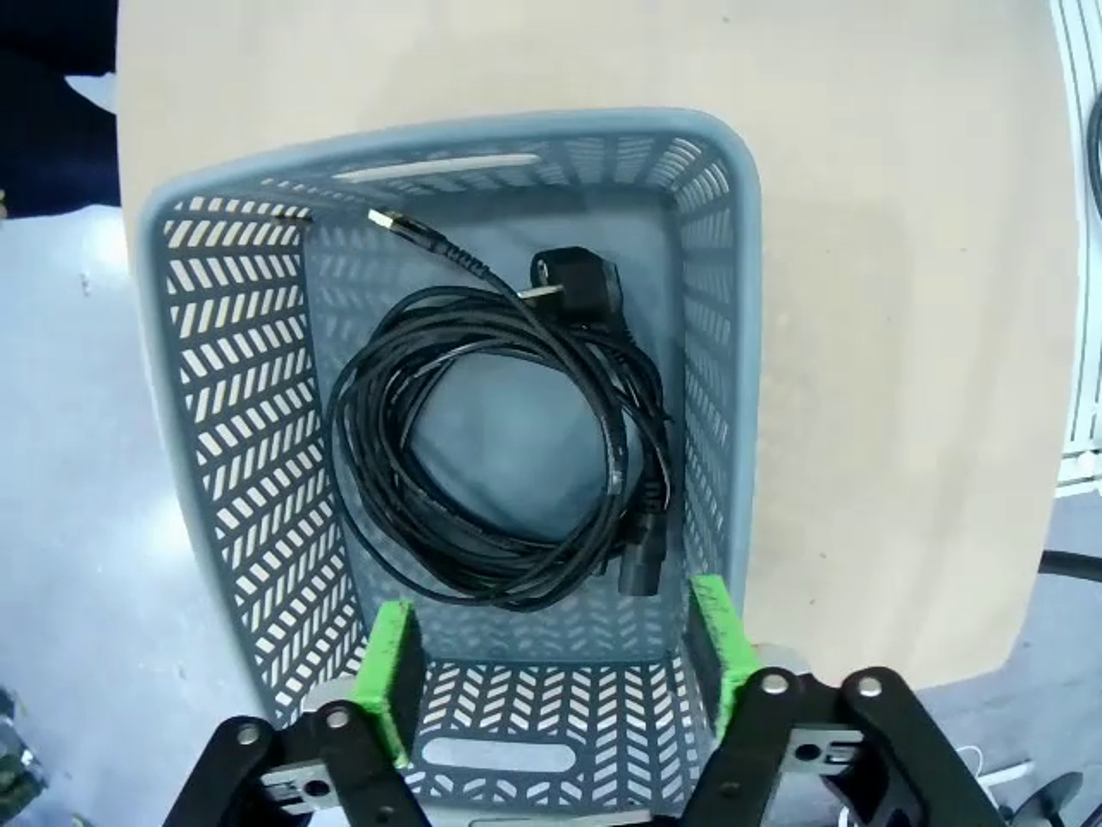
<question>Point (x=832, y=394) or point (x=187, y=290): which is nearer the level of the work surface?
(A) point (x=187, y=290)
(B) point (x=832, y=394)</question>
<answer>(B)</answer>
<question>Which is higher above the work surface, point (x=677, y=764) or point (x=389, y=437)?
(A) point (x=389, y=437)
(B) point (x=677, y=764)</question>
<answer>(B)</answer>
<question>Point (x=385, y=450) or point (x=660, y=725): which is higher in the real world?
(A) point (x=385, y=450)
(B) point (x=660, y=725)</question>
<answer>(B)</answer>
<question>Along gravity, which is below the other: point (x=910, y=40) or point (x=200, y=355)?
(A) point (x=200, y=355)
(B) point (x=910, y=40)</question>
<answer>(B)</answer>
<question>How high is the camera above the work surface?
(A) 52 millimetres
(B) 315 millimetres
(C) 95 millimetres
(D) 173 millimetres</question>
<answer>(B)</answer>
